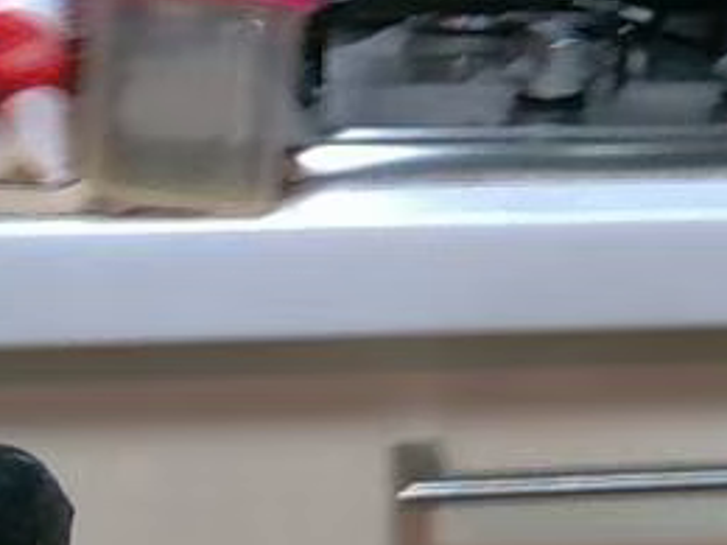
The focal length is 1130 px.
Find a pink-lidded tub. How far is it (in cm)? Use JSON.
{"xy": [180, 71], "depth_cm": 30.9}
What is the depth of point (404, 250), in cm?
33.3
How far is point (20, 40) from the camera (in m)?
0.339
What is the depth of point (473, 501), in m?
0.359
